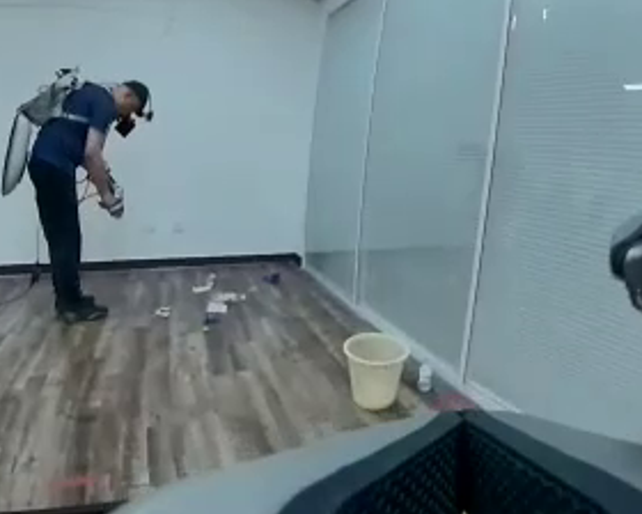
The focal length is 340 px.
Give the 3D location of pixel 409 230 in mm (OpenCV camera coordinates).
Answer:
(454, -140, 1784)

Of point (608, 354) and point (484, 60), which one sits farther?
point (484, 60)

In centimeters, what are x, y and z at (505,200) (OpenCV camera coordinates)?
(68.6, -21.9, 117.3)

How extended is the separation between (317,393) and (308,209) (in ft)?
6.56

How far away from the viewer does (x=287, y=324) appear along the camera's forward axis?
2180 millimetres

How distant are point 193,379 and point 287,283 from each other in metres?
1.38

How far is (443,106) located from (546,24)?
0.61 metres

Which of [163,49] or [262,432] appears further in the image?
[163,49]

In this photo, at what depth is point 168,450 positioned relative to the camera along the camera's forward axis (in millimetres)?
1188

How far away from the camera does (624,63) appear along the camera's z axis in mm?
678

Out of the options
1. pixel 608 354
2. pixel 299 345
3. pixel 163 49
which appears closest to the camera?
pixel 608 354

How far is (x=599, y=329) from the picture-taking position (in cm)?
83.0

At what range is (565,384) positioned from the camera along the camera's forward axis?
955mm

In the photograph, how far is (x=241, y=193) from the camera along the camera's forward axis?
10.556 ft

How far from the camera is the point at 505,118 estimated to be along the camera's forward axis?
1144 mm

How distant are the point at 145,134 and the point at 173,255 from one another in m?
1.04

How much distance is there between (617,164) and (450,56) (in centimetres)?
100.6

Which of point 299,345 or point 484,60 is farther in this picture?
point 299,345

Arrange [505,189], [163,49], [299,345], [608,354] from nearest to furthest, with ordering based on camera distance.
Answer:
[608,354], [505,189], [299,345], [163,49]

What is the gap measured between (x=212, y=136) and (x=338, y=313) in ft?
6.21

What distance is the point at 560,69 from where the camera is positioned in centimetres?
89.4

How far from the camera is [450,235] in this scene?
1.48 meters

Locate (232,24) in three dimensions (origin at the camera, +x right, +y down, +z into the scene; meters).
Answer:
(-0.901, -1.999, 2.867)
